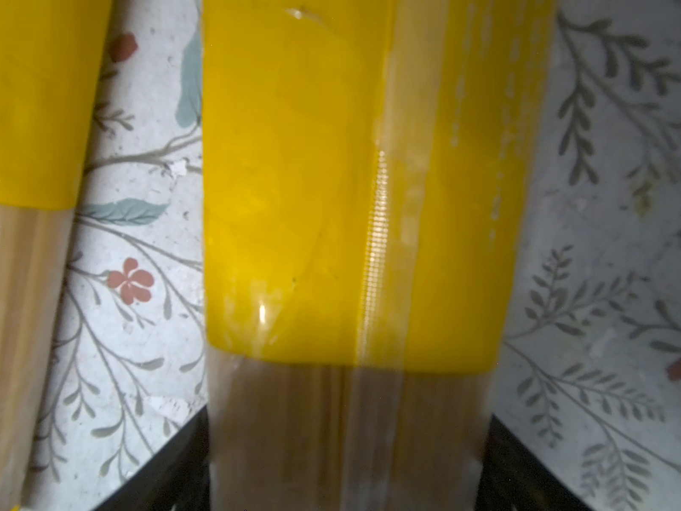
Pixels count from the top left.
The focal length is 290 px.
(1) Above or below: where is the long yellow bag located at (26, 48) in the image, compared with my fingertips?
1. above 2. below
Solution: 1
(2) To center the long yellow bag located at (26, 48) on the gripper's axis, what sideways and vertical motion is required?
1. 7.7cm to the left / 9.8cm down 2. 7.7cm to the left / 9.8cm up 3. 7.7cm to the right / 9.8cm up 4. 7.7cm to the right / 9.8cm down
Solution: 2
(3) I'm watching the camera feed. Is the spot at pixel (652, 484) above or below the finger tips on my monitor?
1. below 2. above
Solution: 1
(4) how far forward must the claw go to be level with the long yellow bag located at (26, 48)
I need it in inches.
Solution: 0.7in.
